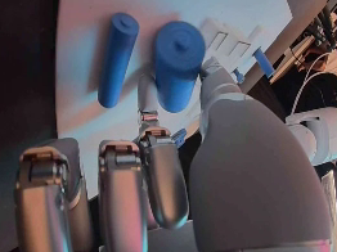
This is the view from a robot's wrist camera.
camera range to the slimmer blue peg at pixel column 118, row 58:
8cm
the slimmer blue peg at pixel column 118, row 58 len:
5cm
